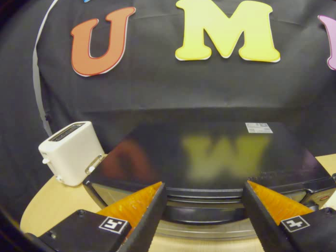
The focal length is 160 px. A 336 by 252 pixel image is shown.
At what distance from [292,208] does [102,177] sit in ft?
0.693

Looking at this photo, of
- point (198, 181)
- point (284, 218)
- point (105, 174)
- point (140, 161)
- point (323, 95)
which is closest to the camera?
point (284, 218)

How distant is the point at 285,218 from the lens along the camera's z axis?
5.8cm

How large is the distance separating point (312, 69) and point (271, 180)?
536mm

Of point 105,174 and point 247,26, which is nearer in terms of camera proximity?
point 105,174

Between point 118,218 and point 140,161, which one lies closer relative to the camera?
point 118,218

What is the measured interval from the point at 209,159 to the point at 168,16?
1.713 feet

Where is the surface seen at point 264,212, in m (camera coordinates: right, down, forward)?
(0.060, 0.069, 0.074)

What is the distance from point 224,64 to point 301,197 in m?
0.452

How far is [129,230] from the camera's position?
7.1 cm

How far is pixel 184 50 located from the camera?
439 mm

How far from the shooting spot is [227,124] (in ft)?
0.982

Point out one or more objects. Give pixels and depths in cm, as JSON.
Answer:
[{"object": "black toaster oven", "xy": [209, 161], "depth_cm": 19.5}]

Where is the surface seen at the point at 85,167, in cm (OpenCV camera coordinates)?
(-29.1, 15.5, 45.3)

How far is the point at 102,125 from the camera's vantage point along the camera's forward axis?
59.7cm

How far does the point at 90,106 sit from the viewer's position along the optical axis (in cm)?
58.0

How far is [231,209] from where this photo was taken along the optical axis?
0.135 m

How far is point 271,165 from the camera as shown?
0.160m
